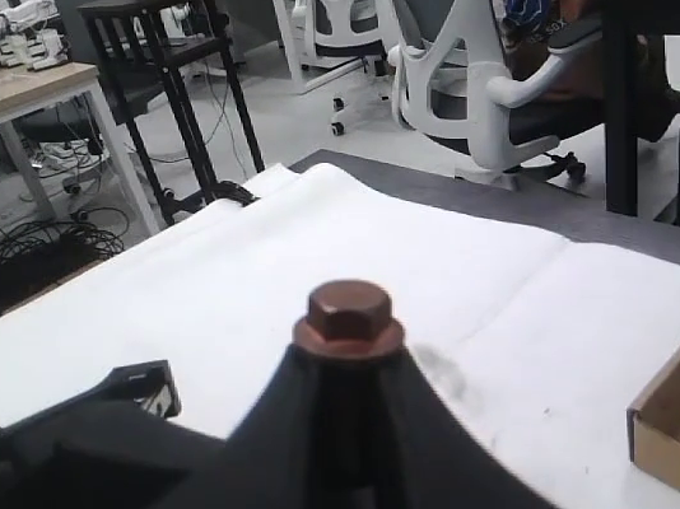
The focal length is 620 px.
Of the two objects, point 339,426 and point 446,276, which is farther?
point 446,276

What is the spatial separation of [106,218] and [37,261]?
52.9 cm

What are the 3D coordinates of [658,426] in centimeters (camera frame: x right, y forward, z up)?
(16.9, 33.9, -9.1)

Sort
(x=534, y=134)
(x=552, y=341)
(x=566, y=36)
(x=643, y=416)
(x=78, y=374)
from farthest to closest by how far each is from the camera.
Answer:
1. (x=534, y=134)
2. (x=566, y=36)
3. (x=78, y=374)
4. (x=552, y=341)
5. (x=643, y=416)

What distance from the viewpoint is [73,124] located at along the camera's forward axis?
2.32 metres

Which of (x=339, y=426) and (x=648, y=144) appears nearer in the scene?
(x=339, y=426)

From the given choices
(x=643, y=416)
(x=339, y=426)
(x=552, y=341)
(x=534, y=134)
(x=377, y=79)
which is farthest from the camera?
(x=377, y=79)

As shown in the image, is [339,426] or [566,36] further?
[566,36]

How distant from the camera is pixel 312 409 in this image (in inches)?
3.75

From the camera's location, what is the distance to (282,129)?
321.1 cm

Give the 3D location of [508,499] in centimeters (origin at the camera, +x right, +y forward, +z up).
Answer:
(1.9, 7.1, -2.7)

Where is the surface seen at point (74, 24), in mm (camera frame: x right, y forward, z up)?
(-1128, 2647, 977)

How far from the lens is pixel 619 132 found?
1.33 m

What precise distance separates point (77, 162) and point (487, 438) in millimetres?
3085

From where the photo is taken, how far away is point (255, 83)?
4.08 meters

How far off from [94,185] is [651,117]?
2.31 metres

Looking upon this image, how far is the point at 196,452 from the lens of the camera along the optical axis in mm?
149

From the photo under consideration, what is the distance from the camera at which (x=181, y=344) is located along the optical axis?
52.6 cm

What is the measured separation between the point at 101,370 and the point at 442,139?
130.6cm

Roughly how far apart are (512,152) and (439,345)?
1.16 meters

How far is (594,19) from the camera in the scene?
130.7cm

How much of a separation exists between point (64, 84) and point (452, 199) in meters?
1.31

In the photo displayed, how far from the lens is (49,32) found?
1.78 meters
